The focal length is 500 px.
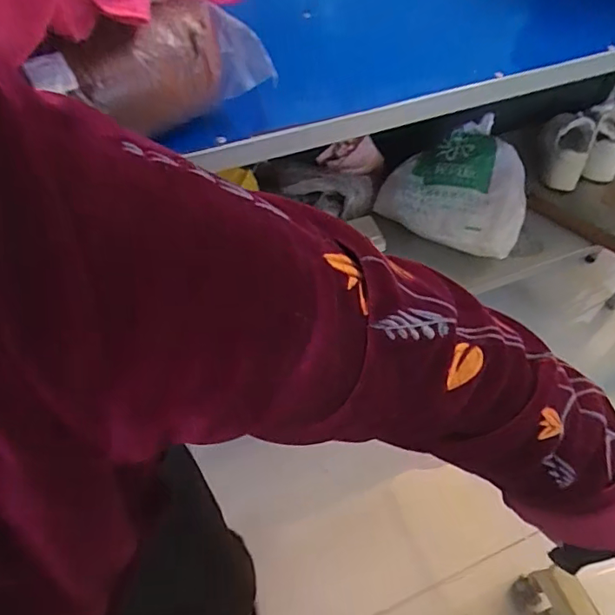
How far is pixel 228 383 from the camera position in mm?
172

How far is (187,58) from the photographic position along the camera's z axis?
0.454 metres

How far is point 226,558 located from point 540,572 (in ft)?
2.534

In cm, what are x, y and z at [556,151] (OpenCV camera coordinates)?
(57.7, -36.1, 115.8)

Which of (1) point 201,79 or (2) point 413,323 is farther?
(1) point 201,79

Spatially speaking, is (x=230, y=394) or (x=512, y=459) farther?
(x=512, y=459)

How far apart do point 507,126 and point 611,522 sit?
3.874 ft

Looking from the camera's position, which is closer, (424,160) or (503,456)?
(503,456)

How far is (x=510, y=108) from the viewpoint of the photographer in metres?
1.134

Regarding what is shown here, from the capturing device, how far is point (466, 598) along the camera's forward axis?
1043mm

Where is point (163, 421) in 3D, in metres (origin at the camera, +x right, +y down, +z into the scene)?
(-0.047, 0.037, 0.163)

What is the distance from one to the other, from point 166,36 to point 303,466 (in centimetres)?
105.4

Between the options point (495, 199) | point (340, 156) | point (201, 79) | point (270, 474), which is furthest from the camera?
point (270, 474)

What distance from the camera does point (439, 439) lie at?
26.1 centimetres

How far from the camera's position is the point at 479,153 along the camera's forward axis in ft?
3.257

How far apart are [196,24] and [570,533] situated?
0.486 meters

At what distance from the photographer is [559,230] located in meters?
1.148

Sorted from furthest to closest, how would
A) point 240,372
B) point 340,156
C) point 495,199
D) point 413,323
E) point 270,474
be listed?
point 270,474 → point 340,156 → point 495,199 → point 413,323 → point 240,372

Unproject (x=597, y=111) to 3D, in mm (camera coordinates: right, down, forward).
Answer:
(710, -480, 1225)

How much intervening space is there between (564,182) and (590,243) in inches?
7.17

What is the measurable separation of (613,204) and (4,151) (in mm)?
1317

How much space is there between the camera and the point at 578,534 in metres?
0.298

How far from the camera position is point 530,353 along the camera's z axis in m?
0.261
